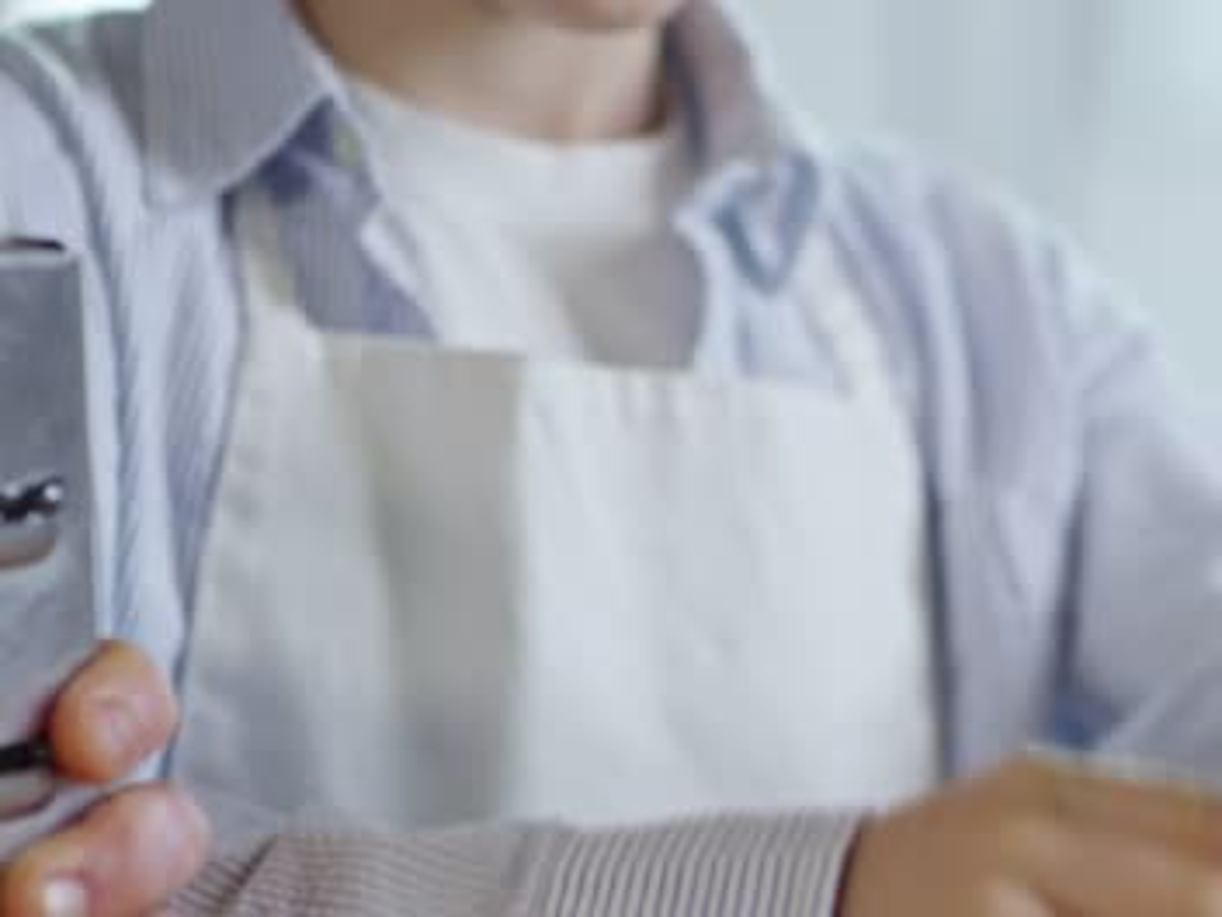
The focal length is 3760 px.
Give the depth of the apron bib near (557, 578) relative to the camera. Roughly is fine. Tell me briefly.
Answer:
Roughly 1.3 m.
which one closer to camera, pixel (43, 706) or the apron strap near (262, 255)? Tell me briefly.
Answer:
Pixel (43, 706) is nearer.
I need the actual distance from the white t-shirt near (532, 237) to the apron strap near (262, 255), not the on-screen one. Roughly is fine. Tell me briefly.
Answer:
It's about 0.1 m.
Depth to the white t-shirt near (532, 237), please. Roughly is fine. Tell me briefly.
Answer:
1.4 m, roughly.
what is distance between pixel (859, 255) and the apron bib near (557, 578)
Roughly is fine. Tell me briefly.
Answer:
Just about 0.2 m.
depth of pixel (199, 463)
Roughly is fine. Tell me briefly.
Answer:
The depth is 1.3 m.
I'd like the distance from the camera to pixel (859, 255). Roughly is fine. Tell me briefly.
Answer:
Somewhere near 1.5 m.
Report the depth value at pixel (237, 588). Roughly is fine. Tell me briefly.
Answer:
Maybe 1.3 m.
